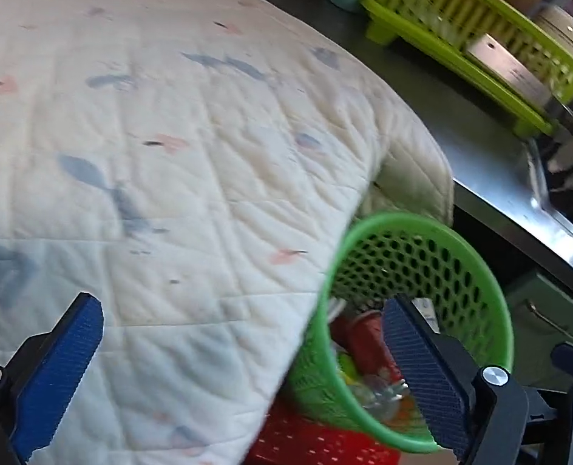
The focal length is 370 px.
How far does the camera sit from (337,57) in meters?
0.440

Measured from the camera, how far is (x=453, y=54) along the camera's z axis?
0.478 meters

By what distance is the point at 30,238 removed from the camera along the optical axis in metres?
0.204

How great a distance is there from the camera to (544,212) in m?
0.452

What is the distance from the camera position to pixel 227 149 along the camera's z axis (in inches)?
11.66

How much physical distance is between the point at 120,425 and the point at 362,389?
30.4cm

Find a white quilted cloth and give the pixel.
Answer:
(45, 167)

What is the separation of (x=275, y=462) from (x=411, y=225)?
1.246 feet

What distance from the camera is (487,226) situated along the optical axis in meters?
0.431

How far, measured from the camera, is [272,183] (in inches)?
11.47

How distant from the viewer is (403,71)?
0.504 meters

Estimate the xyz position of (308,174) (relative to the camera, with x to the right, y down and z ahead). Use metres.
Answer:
(0.018, -0.048, 0.309)

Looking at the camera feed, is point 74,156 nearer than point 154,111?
Yes

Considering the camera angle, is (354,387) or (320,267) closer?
(320,267)

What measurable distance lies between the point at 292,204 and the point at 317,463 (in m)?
0.427

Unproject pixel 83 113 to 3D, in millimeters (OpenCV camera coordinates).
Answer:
(-168, -98, 268)

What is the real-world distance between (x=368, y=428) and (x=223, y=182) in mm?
241

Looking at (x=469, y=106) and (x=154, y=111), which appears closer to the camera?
(x=154, y=111)
